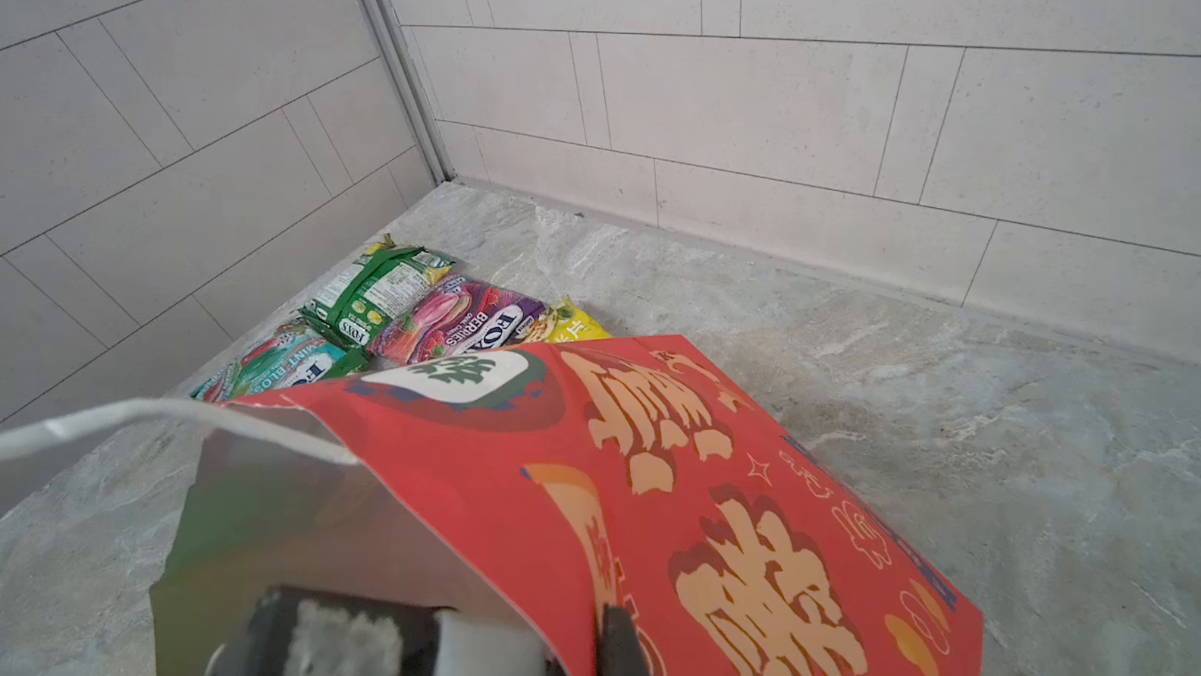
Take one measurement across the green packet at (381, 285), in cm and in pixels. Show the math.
Actual span ≈ 14.3 cm
Edges: (329, 330), (424, 249)
Apparent span = √((424 - 329)² + (330 - 249)²) = 125 px
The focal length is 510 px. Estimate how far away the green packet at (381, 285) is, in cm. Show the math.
Distance from the camera = focal length · actual span / apparent span = 510 · 14.3 / 125 = 58.3 cm
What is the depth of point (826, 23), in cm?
41.8
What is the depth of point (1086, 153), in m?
0.373
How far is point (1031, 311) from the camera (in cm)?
46.0
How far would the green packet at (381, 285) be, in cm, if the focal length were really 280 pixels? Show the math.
Distance from the camera = focal length · actual span / apparent span = 280 · 14.3 / 125 = 32.0 cm
